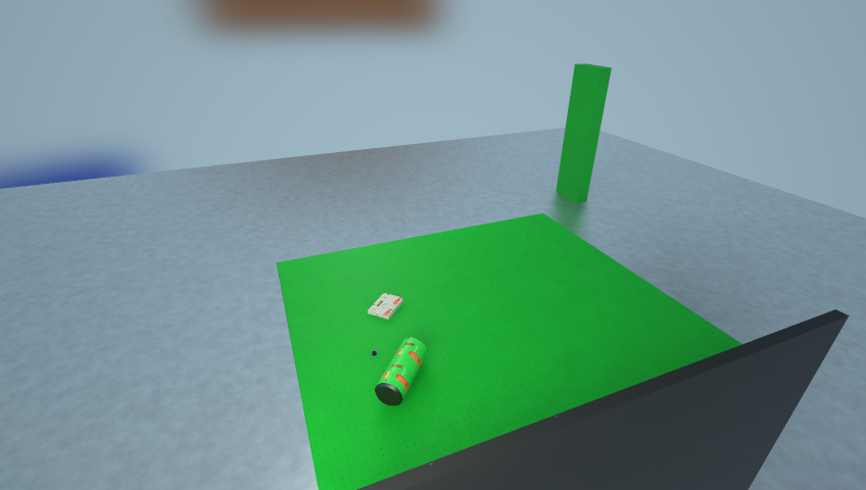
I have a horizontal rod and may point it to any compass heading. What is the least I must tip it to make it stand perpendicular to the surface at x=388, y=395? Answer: ~0°
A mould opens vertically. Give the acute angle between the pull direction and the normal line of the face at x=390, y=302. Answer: ~1°
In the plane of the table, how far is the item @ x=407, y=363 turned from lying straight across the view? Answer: ~71°
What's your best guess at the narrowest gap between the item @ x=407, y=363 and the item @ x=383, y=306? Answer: ~12 centimeters
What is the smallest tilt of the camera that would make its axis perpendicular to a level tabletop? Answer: ~61°
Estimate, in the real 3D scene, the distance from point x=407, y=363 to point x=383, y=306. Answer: ~24 centimeters
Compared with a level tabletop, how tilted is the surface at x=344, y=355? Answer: ~0°
